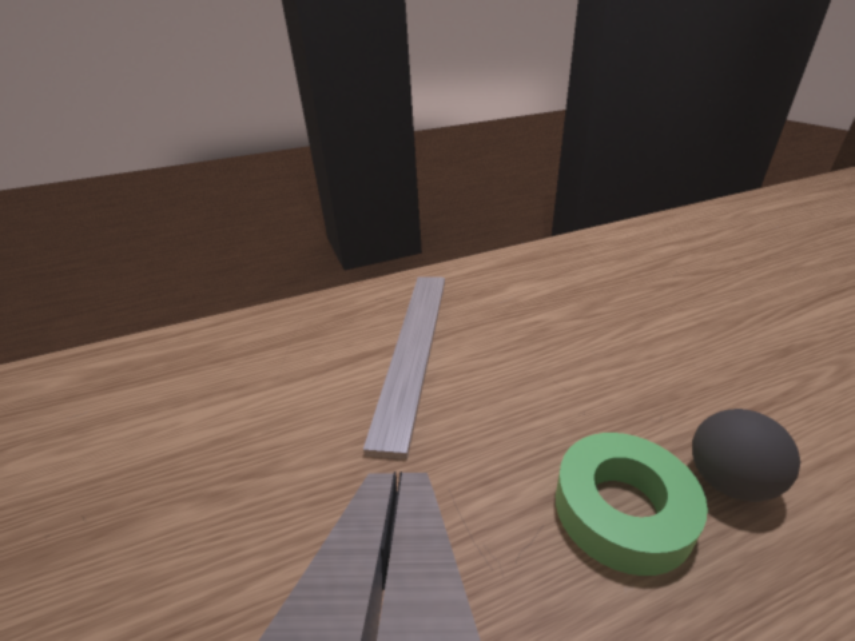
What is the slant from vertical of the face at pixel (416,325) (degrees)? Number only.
90
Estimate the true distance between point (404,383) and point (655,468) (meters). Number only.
0.15
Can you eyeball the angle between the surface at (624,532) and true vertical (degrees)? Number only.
90
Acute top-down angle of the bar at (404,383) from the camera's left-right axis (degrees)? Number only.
82
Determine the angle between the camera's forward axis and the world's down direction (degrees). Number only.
55
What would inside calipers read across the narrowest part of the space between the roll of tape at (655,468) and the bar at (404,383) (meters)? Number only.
0.08
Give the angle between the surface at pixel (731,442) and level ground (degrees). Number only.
44
